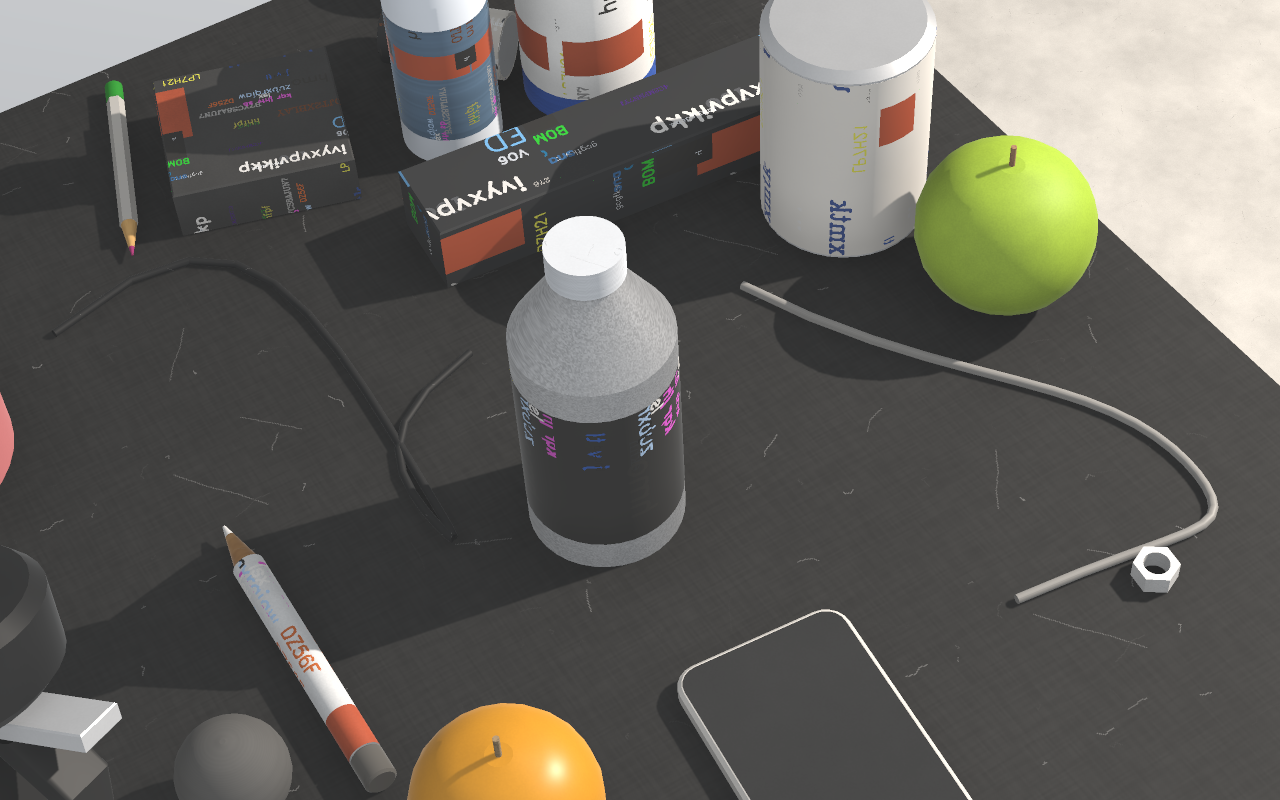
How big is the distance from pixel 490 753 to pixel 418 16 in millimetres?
364

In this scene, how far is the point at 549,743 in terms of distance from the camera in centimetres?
79.9

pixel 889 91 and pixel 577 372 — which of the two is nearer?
pixel 577 372

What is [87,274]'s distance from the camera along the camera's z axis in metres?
1.041

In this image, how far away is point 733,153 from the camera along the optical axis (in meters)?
1.053

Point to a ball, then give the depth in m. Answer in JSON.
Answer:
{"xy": [233, 761], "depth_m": 0.823}

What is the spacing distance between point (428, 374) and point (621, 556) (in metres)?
0.134

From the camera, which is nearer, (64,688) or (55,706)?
(55,706)

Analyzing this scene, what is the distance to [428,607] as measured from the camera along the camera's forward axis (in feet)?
2.997

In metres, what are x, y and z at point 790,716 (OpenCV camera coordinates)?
(0.056, 0.118, 0.864)

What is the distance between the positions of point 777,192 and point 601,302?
0.202 meters

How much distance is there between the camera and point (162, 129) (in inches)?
41.84

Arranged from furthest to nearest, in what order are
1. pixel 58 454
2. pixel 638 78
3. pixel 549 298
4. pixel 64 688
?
1. pixel 638 78
2. pixel 58 454
3. pixel 64 688
4. pixel 549 298

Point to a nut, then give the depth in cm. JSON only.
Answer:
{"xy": [1157, 559], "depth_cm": 90.8}

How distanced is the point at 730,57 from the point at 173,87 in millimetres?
261

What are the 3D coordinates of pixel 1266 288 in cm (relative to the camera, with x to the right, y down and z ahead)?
(49.9, -8.9, 183.8)

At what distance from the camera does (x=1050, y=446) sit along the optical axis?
952 mm

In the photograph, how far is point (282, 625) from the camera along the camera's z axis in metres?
0.895

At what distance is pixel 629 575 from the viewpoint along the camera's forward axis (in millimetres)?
919
